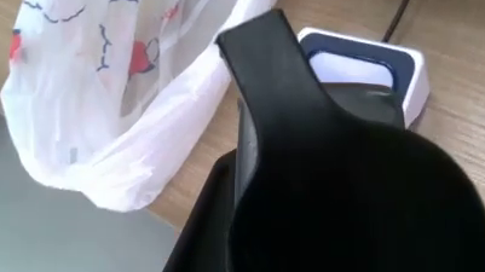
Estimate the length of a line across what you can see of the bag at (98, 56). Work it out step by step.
Actual size: about 17.4 cm
Edge pixels: (14, 30), (222, 95)
Size in the image = sqrt((222 - 14)^2 + (95 - 30)^2) = 218 px
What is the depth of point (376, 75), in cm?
25.8
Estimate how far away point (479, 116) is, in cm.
27.8
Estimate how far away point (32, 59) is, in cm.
32.8
